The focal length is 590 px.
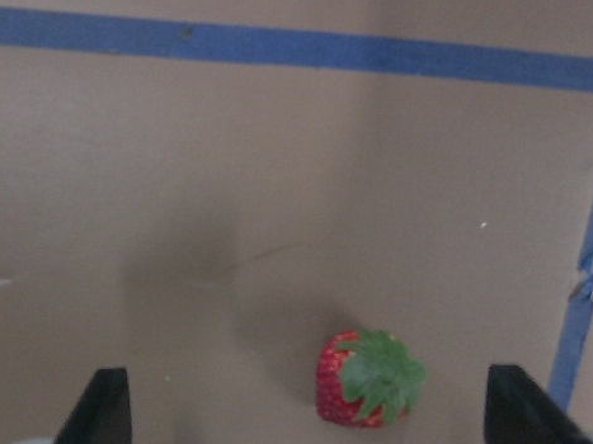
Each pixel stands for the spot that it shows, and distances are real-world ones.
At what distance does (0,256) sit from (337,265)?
102 mm

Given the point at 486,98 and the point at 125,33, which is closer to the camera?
the point at 125,33

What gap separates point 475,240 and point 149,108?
109 mm

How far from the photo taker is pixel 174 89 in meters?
0.168

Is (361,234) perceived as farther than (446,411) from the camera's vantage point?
No

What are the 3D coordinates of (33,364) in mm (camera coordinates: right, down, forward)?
(-82, 45, 180)

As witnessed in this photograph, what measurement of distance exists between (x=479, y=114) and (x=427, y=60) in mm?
24

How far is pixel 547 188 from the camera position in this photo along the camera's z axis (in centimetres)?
19.3

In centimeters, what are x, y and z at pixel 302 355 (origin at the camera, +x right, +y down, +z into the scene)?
(0.2, 4.4, 19.4)

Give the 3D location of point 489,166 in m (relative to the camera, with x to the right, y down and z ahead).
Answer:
(0.060, -0.017, 0.189)

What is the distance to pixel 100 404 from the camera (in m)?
0.122

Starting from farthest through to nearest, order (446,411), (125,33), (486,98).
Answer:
(446,411) → (486,98) → (125,33)

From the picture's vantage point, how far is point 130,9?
0.162 metres

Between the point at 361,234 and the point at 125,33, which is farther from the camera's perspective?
the point at 361,234

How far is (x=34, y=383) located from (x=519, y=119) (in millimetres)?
172

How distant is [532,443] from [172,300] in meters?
0.109

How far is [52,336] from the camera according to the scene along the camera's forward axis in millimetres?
179

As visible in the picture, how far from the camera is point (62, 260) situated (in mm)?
174

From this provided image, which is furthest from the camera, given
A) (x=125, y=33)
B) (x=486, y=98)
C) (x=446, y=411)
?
(x=446, y=411)

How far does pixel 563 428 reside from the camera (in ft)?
0.377

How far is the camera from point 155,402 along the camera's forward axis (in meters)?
0.190

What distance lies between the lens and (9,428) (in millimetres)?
184

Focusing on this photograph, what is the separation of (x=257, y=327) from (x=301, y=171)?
0.170 feet
